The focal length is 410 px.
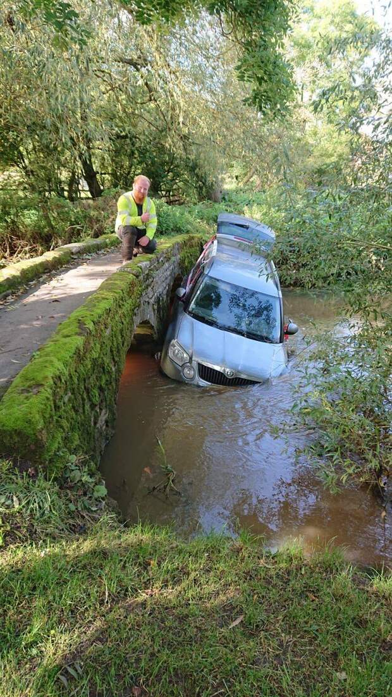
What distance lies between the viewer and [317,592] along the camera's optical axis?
9.15ft

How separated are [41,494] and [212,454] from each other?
2.87m

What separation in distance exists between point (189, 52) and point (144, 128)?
13.3ft

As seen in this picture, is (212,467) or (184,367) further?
(184,367)

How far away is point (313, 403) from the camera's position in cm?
513

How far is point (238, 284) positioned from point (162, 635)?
20.2ft

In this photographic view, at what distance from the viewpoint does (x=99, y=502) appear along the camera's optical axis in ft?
11.1

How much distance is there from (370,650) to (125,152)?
16982 millimetres

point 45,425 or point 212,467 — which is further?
point 212,467

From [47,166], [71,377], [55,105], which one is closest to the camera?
[71,377]

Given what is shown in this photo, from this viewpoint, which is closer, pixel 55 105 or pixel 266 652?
pixel 266 652

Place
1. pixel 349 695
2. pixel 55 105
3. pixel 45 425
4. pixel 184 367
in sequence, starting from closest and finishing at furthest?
pixel 349 695 < pixel 45 425 < pixel 184 367 < pixel 55 105

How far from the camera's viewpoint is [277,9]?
17.7 feet

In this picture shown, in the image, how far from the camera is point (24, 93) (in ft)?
30.2

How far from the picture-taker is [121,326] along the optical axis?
578cm

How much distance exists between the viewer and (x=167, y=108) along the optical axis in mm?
12617

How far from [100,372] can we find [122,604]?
275 cm

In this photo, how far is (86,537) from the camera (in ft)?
9.44

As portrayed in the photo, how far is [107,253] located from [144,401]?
5.04 metres

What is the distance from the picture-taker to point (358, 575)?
123 inches

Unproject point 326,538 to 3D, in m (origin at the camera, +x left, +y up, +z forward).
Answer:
(-1.33, -1.94, 4.16)

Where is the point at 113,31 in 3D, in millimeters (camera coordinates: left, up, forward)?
(1918, 7369, 9461)

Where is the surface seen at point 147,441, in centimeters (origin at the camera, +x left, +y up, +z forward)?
(68, -129, 563)
